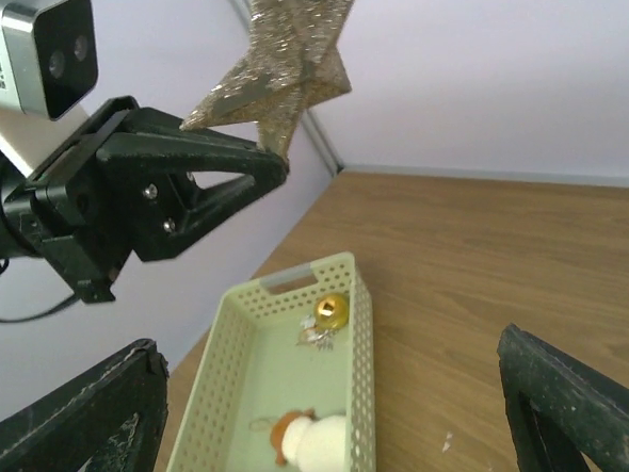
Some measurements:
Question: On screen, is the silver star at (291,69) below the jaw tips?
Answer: no

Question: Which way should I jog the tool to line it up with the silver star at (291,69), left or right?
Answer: left

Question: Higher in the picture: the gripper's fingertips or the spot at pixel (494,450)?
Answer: the gripper's fingertips

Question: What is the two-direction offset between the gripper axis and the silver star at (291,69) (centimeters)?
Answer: 1.5 centimeters left and 5.2 centimeters up

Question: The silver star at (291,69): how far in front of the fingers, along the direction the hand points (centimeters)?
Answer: about 9.8 centimeters

